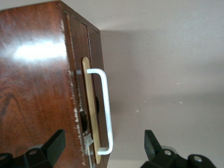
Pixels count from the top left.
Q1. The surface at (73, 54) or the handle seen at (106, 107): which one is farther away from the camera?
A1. The handle seen at (106, 107)

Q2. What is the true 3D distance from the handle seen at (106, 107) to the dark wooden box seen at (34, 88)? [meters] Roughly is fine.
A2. 0.12 m

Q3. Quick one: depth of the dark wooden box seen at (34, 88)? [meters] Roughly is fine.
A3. 0.19 m

